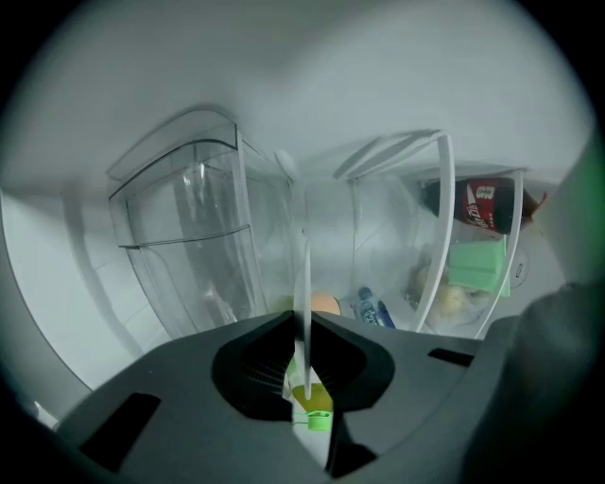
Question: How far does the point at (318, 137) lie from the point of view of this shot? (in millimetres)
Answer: 115 mm.

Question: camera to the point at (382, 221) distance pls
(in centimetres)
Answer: 36.1 cm.

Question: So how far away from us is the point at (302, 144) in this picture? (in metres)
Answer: 0.128 m.

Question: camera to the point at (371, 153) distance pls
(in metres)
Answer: 0.148 m.

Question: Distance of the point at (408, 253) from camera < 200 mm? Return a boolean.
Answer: False

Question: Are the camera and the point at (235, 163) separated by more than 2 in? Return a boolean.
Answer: True

